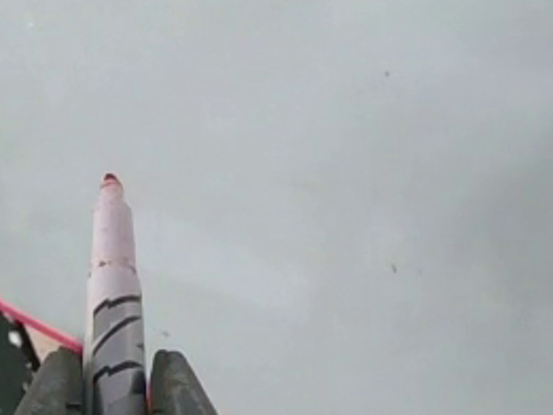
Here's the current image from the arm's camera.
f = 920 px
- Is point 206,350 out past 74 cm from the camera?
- No
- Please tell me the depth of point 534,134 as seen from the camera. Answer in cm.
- 22.6 cm
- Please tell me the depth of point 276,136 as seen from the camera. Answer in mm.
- 277 mm
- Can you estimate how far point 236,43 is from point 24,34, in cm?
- 10.1 cm
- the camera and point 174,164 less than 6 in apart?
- No
